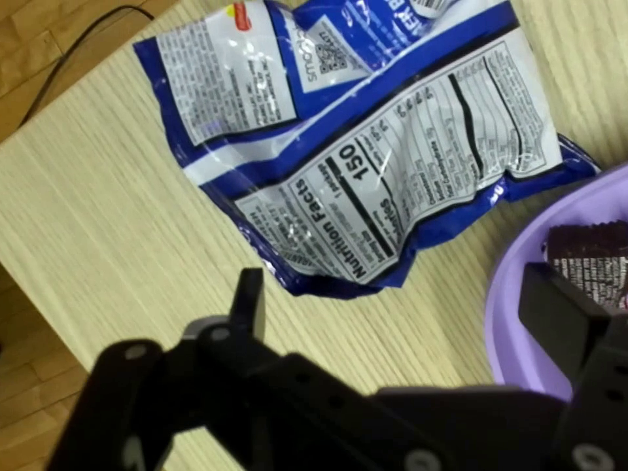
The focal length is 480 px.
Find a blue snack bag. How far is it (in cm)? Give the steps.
Location: (364, 150)
Endpoints: (208, 196), (521, 30)
Span in the image = sqrt((521 - 208)^2 + (196 - 30)^2) = 354 px
Real span ≈ 12.3 cm
Depth = focal length * real span / span in the image = 480 * 12.3 / 354 = 16.7 cm
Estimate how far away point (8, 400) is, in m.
1.185
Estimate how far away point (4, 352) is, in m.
1.150
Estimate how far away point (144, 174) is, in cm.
23.3
